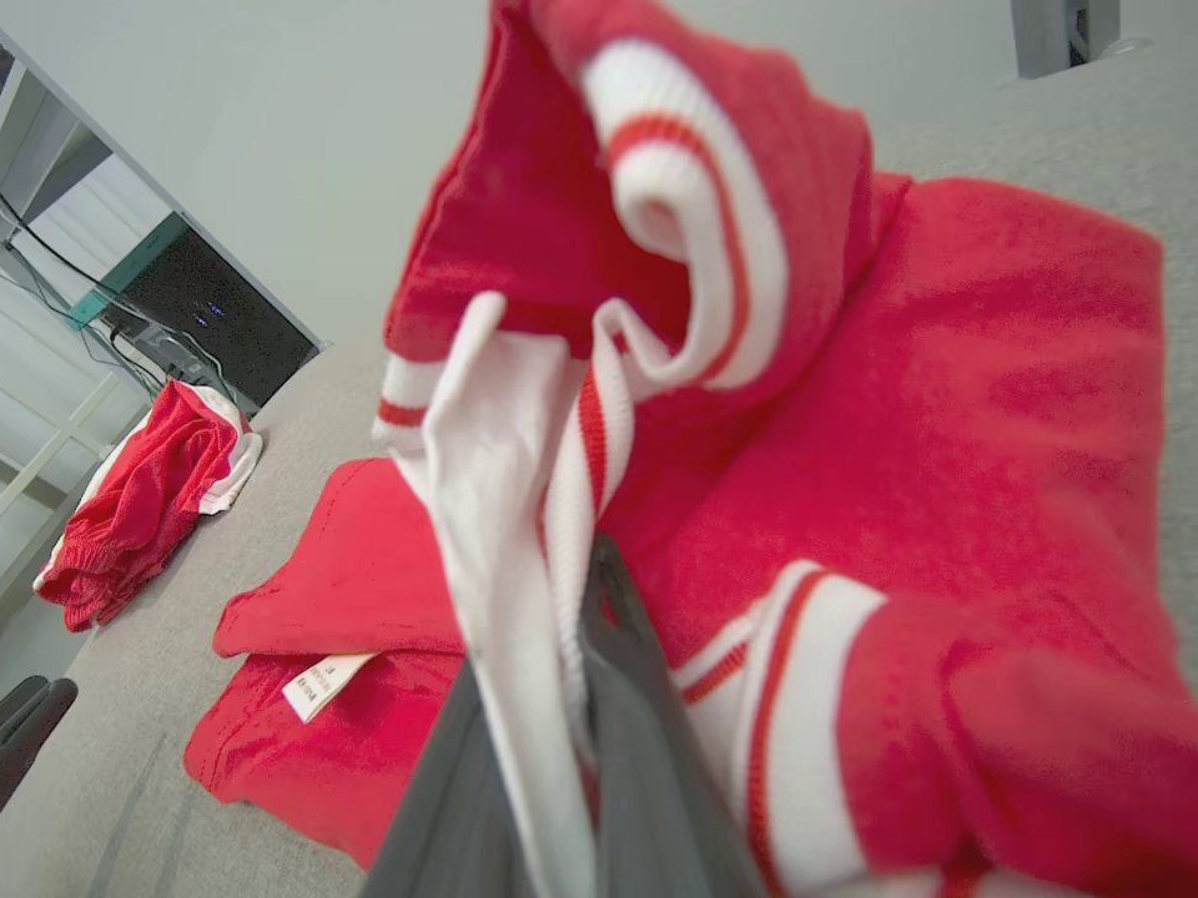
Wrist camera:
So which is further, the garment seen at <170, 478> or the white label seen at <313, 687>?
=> I'd go with the garment.
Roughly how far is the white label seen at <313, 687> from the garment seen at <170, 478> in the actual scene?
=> That's roughly 0.297 m.
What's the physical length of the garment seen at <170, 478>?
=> My estimate is 0.176 m.
